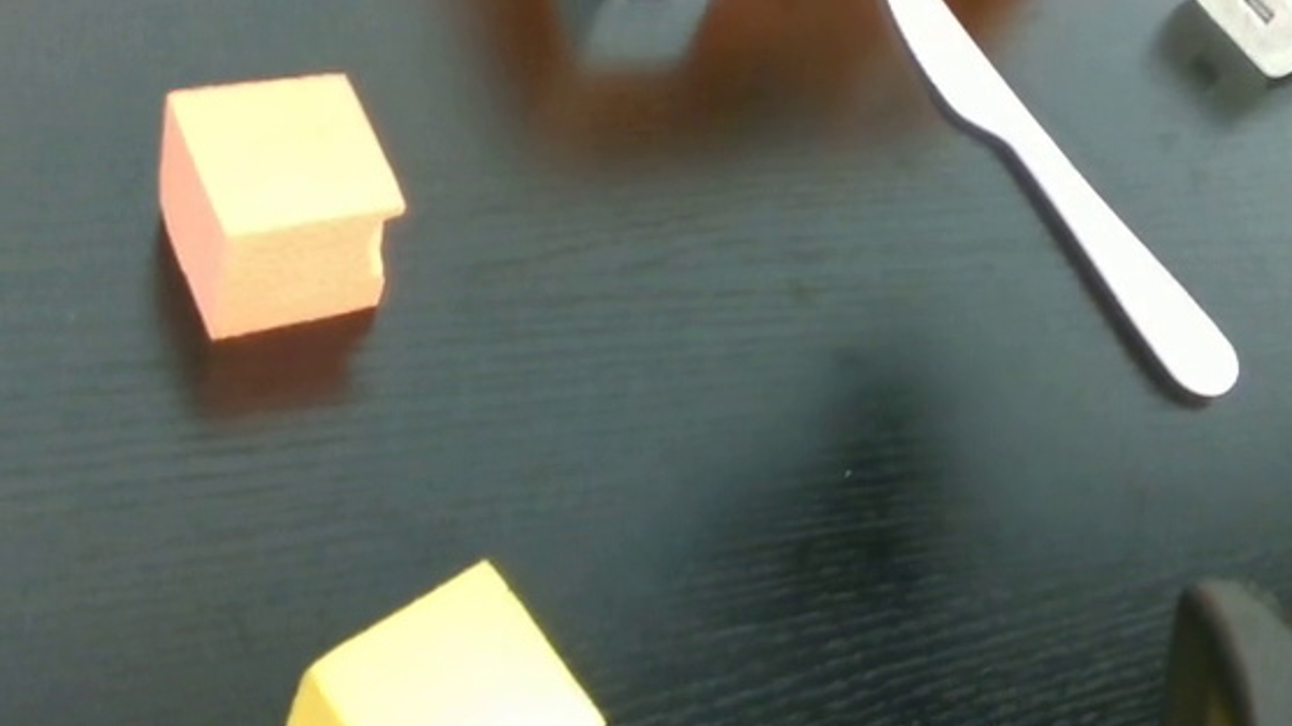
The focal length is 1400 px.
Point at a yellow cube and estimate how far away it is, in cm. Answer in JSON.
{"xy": [446, 717], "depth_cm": 23.2}
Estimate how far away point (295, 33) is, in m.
0.357
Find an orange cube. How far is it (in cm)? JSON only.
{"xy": [281, 193], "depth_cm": 28.1}
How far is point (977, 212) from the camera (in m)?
0.411
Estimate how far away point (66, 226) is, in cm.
30.3
